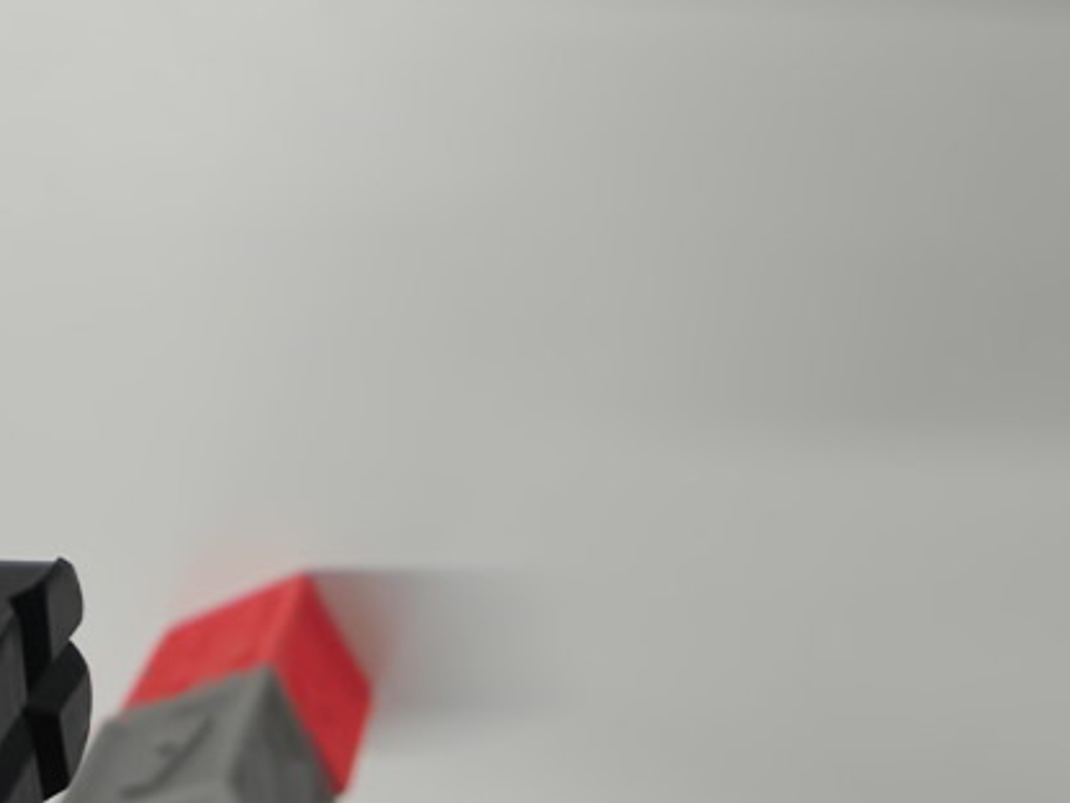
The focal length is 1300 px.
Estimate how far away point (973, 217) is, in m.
0.413
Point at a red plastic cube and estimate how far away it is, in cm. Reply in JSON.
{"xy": [281, 660], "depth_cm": 39.6}
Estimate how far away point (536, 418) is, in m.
0.427
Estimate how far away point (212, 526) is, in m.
0.435
